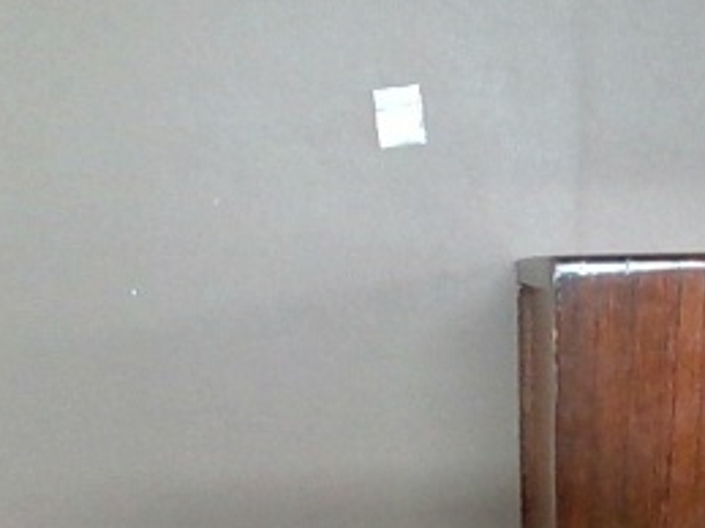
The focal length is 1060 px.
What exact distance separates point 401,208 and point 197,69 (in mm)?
124

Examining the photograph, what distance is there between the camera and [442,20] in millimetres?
554

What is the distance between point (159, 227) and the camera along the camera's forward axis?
1.852 feet

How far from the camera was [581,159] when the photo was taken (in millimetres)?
548

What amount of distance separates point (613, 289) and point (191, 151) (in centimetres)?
28.4

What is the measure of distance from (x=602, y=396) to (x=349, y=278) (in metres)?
0.232

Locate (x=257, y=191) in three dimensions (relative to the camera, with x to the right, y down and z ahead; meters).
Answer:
(-0.048, -0.036, 0.560)

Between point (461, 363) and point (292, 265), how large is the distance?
0.101 metres

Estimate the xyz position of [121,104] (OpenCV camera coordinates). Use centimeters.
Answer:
(-11.6, -7.9, 56.6)

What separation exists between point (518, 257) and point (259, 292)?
0.445ft

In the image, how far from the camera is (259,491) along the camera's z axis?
1.833ft

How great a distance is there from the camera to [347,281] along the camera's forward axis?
55.6 cm

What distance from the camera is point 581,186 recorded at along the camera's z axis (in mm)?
548

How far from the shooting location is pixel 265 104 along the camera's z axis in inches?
22.06

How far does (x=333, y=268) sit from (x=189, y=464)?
0.424 feet

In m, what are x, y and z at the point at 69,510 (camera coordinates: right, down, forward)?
(-0.151, 0.132, 0.568)

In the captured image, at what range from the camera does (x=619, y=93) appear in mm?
546

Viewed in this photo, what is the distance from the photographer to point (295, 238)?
55.9 cm
